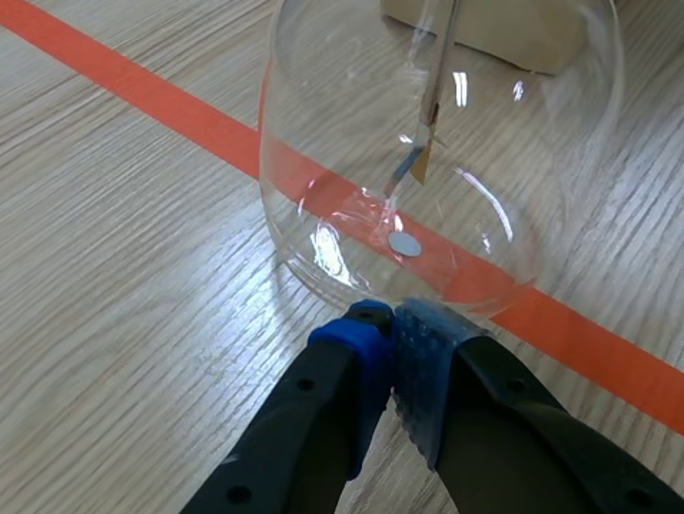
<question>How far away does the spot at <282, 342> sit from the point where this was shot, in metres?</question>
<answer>0.168m</answer>
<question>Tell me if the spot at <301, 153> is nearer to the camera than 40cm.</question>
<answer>yes</answer>
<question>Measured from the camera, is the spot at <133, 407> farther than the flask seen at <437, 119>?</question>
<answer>no</answer>
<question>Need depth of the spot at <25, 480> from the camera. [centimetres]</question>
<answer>14.2cm</answer>
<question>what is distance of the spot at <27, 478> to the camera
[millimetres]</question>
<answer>142mm</answer>
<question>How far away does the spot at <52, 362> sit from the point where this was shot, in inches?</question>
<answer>6.4in</answer>
